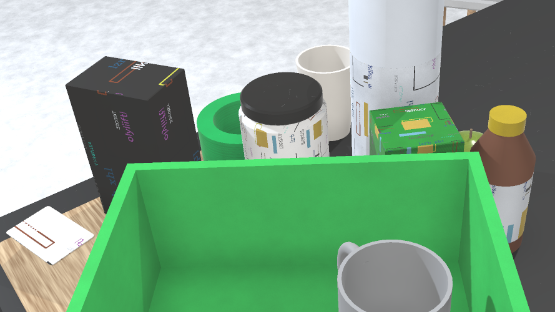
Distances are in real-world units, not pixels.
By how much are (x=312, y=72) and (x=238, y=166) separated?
0.214 metres

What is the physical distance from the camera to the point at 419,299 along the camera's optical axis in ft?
1.708

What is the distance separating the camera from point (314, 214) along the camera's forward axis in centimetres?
58.9

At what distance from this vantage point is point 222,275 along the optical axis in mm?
624

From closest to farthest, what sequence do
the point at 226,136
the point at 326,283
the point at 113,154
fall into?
the point at 326,283, the point at 113,154, the point at 226,136

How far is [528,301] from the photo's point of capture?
57.3 centimetres

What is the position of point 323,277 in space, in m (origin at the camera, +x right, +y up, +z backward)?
(0.042, -0.112, -0.611)

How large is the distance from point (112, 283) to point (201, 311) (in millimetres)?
109

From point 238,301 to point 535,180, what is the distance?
344mm

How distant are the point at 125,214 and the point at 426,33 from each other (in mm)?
307

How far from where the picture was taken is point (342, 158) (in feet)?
1.837

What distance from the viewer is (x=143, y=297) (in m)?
0.581

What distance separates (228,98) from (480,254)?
39.1cm

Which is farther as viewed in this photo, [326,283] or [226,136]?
[226,136]

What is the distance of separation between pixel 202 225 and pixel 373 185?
6.28 inches

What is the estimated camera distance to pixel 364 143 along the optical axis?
0.677m

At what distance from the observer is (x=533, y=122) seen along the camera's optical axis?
79.3 centimetres

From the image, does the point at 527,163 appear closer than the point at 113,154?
Yes

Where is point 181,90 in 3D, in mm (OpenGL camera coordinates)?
(-91, 62, -635)

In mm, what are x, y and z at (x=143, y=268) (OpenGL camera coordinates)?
(-118, -98, -584)

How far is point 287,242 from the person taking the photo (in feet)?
2.003

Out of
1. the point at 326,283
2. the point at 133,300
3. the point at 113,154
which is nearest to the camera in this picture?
the point at 133,300
